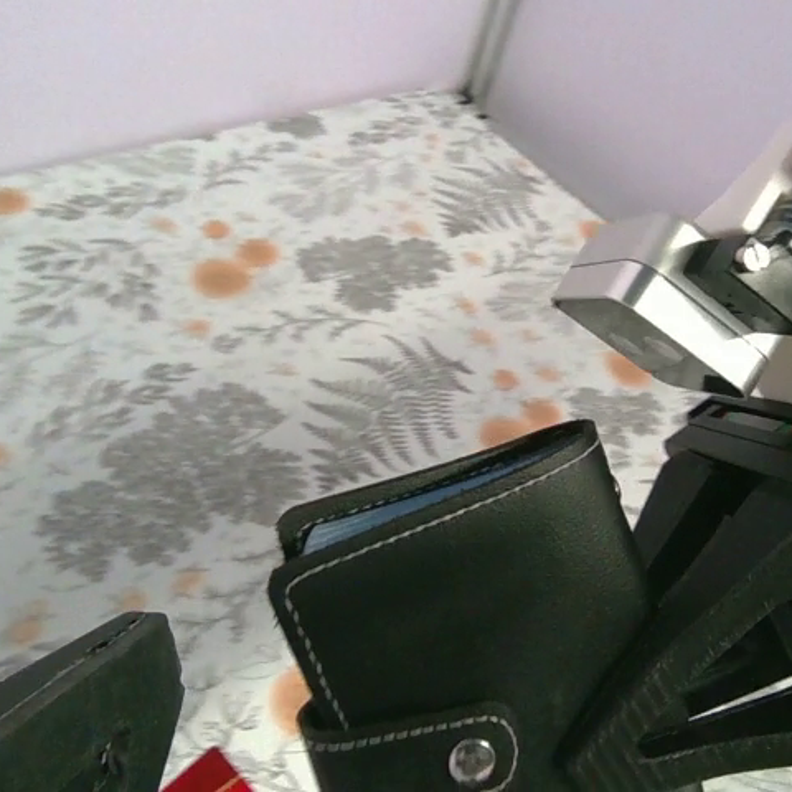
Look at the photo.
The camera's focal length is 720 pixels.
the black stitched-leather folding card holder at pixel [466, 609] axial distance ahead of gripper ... 4.4 cm
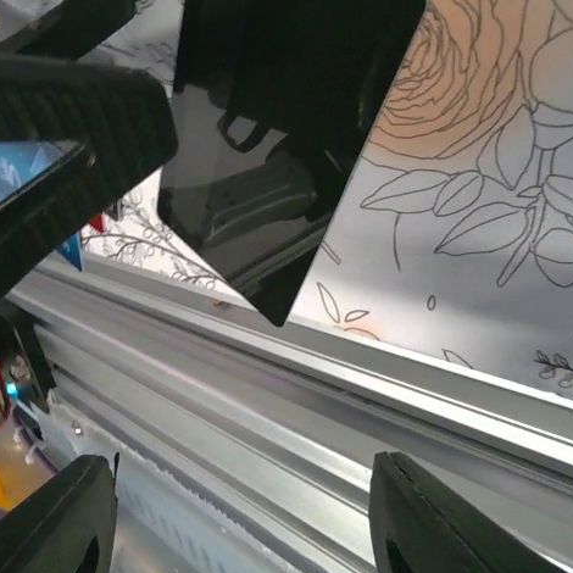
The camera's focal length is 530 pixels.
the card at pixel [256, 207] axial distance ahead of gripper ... 5.3 cm
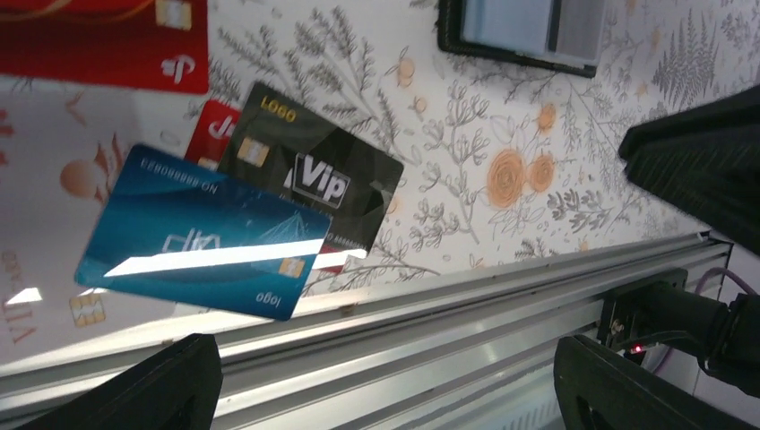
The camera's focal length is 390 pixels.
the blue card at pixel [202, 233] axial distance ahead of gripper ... 6.2 cm
